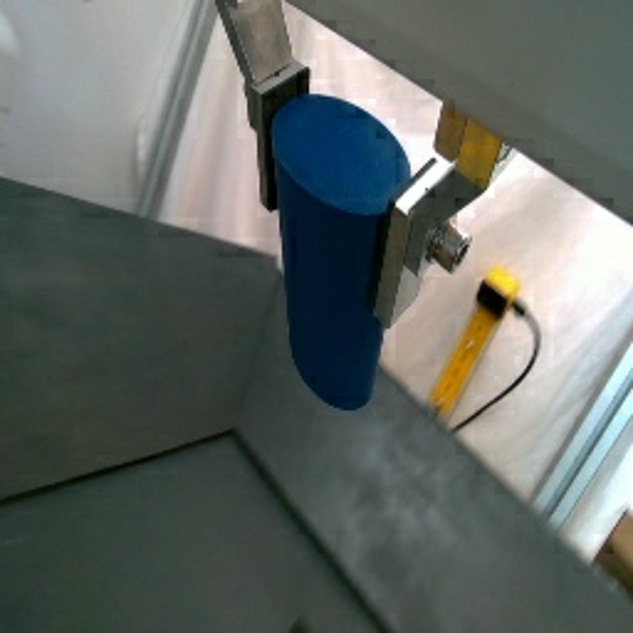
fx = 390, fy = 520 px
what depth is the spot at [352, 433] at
531 mm
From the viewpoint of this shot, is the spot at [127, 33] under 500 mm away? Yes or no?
no
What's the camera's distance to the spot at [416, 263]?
107 mm
